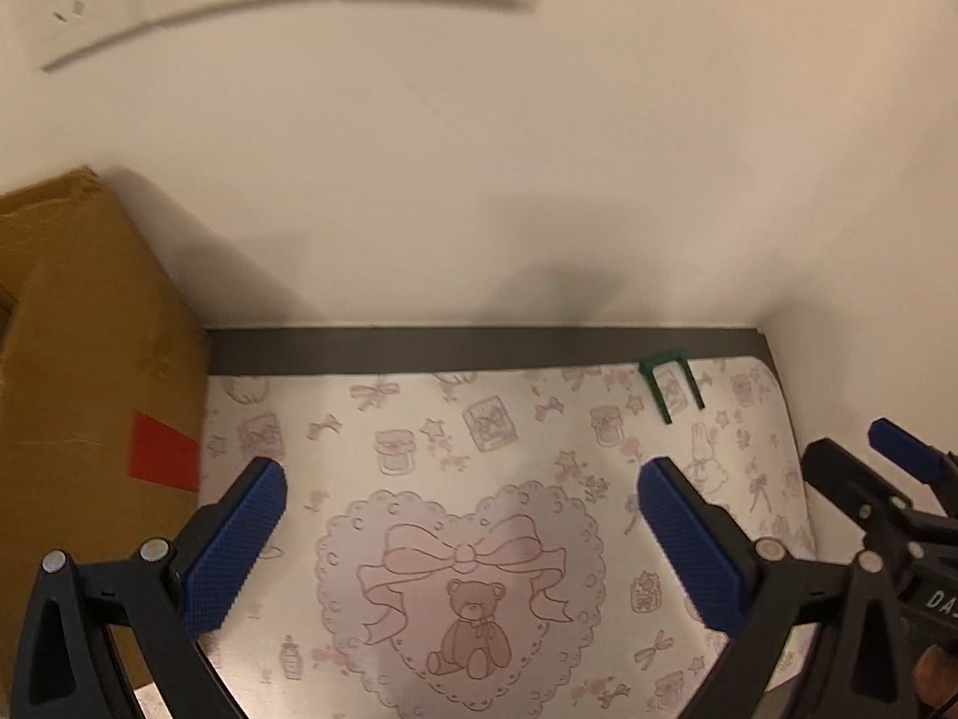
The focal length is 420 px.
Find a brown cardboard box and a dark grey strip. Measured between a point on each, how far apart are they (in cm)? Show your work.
Brown cardboard box: pixel (94, 353), depth ≈ 16.9 cm
Dark grey strip: pixel (283, 350), depth ≈ 34.3 cm
Gap across the image ≈ 5.2 cm
Depth gap = 34.3 − 16.9 = 17.4 cm
Distance = √(gap across the image² + depth gap²) = √(5.2² + 17.4²) = 18.2 cm
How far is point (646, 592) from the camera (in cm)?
28.6
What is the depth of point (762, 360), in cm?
40.5
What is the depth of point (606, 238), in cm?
27.5
